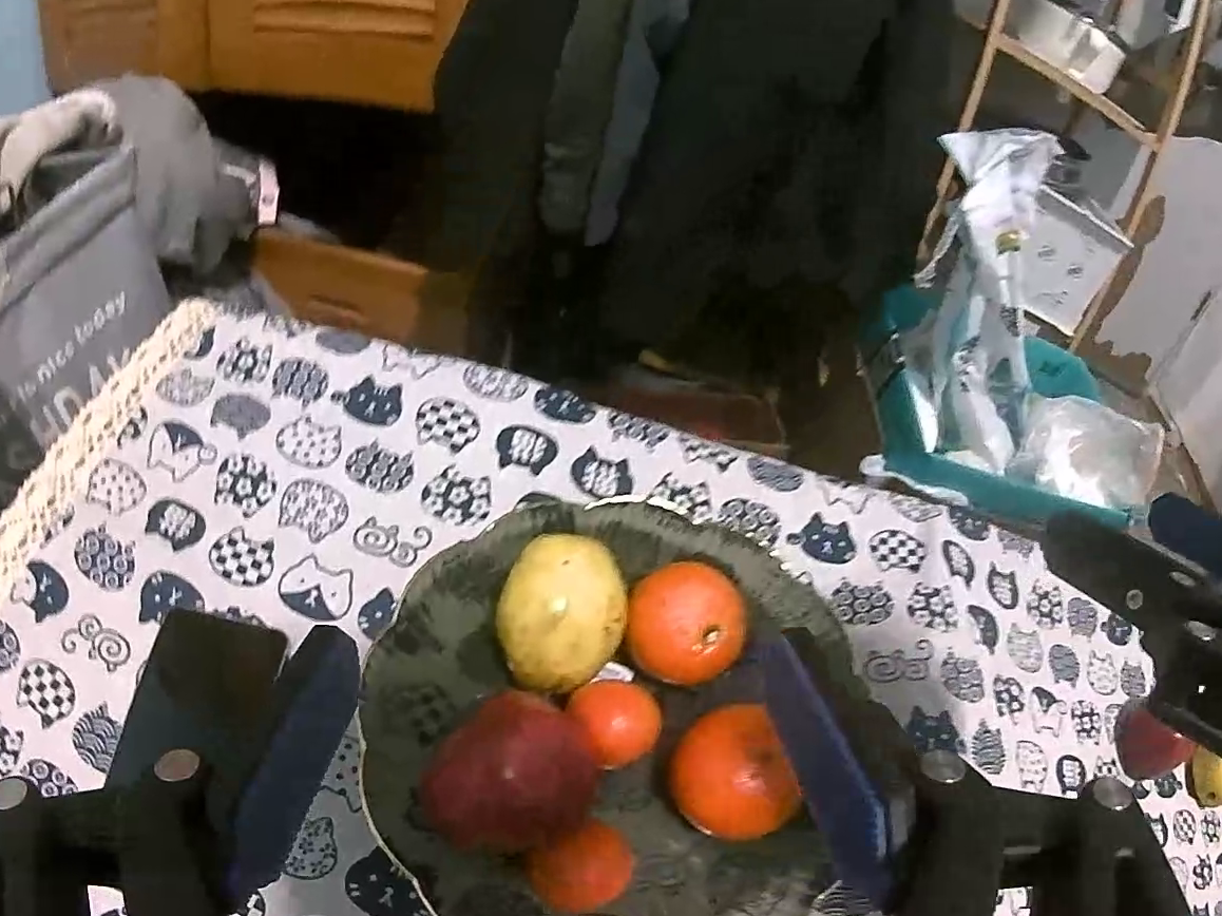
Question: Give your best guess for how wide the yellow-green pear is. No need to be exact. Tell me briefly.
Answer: The breadth of the yellow-green pear is about 6 centimeters.

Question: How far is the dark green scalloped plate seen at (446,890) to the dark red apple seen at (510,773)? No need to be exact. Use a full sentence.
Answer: Taking depth into account, the dark green scalloped plate and the dark red apple are 7 centimeters apart.

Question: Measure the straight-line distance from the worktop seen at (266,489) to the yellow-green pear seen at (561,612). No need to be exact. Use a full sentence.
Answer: The vector from the worktop to the yellow-green pear has a length of 20 centimeters.

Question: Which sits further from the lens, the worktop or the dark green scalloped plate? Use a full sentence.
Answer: Seen from the camera, of the dark green scalloped plate and the worktop the further one is the worktop.

